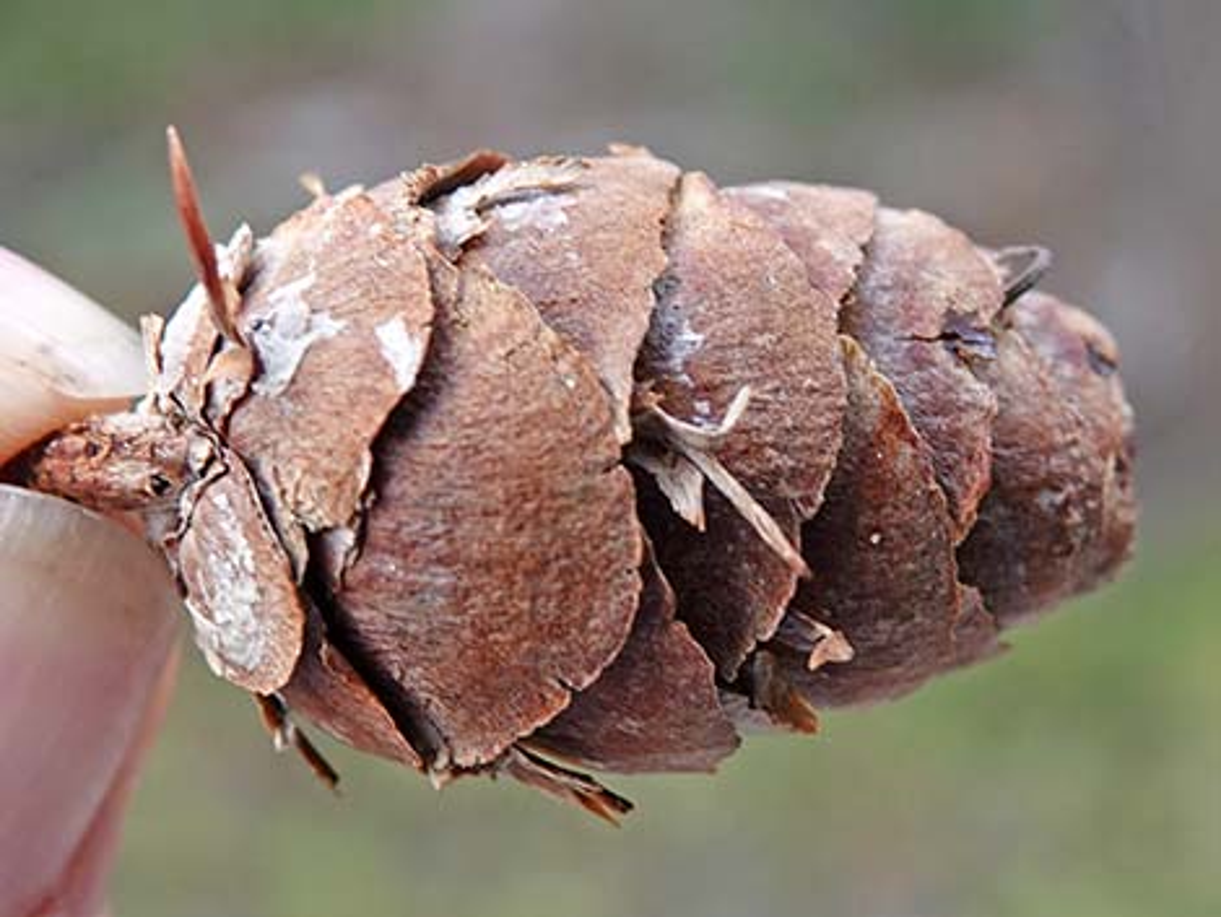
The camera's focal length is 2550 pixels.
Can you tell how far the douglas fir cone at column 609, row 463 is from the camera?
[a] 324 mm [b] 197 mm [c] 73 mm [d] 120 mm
d
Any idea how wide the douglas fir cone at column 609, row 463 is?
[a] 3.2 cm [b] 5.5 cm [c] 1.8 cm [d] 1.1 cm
a
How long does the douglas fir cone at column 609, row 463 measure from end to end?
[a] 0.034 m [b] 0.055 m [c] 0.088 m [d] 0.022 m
b
